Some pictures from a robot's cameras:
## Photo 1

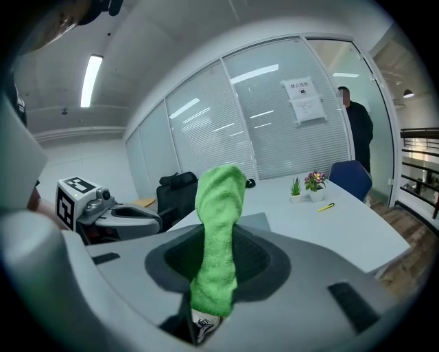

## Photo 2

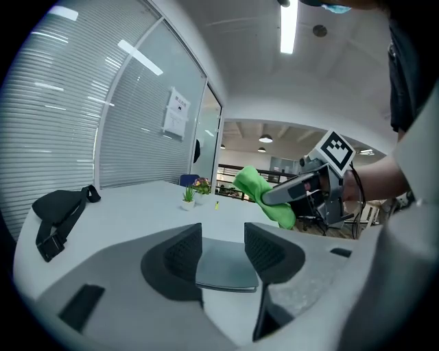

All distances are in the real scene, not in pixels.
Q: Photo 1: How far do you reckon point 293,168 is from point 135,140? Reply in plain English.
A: The straight-line distance between point 293,168 and point 135,140 is 313.5 centimetres.
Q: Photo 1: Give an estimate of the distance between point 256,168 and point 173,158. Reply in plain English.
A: Taking depth into account, point 256,168 and point 173,158 are 126.1 centimetres apart.
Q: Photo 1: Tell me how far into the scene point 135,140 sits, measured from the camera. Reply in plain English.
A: Point 135,140 has a depth from the camera of 206.9 centimetres.
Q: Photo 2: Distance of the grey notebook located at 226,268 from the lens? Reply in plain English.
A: Relative to the camera, the grey notebook located at 226,268 sits at a depth of 18.6 centimetres.
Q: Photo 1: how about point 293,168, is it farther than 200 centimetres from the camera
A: no
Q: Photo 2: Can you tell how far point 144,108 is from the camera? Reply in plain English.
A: In camera coordinates, point 144,108 has a depth of 64.2 centimetres.
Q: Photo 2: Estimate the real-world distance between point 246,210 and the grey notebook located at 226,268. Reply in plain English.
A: From point 246,210 to the grey notebook located at 226,268 it is 38.7 centimetres.
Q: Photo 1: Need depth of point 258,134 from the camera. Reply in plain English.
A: The camera is separated from point 258,134 by 100.6 centimetres.
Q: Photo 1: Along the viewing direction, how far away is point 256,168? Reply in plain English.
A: In camera coordinates, point 256,168 has a depth of 107.8 centimetres.
